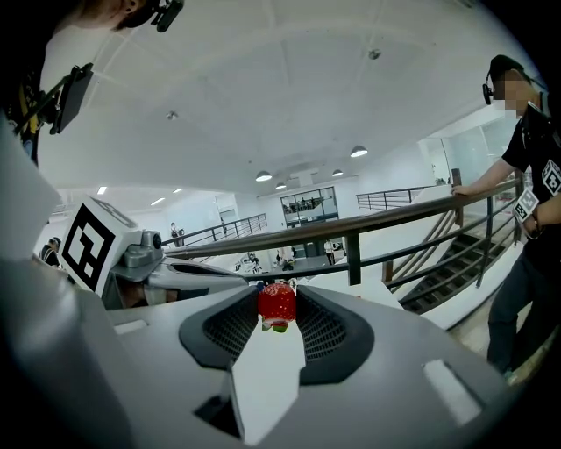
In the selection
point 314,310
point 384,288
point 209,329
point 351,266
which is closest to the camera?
point 209,329

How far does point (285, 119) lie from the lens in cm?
275.7

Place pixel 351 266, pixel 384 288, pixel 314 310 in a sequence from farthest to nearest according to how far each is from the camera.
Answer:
pixel 351 266
pixel 384 288
pixel 314 310

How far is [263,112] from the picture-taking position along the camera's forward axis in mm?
2401

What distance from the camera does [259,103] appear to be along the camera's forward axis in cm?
211.5

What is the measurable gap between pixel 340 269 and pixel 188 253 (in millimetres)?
869

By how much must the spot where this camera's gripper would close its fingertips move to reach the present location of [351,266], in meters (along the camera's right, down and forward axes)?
(0.326, 0.147, 0.432)

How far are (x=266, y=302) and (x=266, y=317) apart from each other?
0.038ft

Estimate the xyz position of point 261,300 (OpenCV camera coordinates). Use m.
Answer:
(-0.014, 0.059, 0.090)

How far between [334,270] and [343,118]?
13.433 feet

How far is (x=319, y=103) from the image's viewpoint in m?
2.338

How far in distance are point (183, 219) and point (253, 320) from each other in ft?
20.903

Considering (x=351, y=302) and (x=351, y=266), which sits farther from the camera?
(x=351, y=266)

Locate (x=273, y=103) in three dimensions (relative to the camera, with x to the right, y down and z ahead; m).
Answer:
(-0.151, -2.464, 2.191)

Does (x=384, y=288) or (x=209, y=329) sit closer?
(x=209, y=329)

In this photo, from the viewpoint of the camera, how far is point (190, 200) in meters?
4.952

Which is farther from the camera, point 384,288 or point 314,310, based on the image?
point 384,288

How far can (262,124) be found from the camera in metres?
2.770

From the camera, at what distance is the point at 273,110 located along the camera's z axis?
239.3 centimetres

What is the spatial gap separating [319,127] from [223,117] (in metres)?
2.545

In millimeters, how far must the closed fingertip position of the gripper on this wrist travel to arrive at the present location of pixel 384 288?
488

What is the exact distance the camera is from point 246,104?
6.835 ft

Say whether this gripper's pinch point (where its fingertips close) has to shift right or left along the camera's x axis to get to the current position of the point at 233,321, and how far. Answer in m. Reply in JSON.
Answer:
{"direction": "left", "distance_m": 0.021}

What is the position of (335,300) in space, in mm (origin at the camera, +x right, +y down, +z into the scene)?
(32, 46, 67)

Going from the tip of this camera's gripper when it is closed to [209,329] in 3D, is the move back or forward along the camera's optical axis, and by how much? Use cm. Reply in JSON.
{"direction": "back", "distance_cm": 5.7}

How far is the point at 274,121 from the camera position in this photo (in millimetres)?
2753

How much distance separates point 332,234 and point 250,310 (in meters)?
0.508
